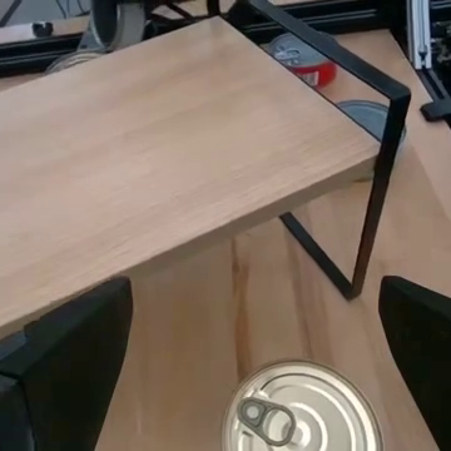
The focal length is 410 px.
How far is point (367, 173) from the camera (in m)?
0.207
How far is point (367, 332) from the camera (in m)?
0.295
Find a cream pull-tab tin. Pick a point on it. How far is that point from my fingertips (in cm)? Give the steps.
Where the fingertips would meet: at (251, 301), depth ≈ 11.0 cm
Cream pull-tab tin: at (295, 407), depth ≈ 22.8 cm
Ahead = object depth - fingertip depth = 22.8 - 11.0 = 11.8 cm
Right of the fingertips ≈ 3.6 cm
Down from the fingertips ≈ 8.1 cm
Straight-line distance = √(ahead² + right² + down²) = √(11.8² + 3.6² + 8.1²) = 14.8 cm
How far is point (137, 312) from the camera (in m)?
0.329
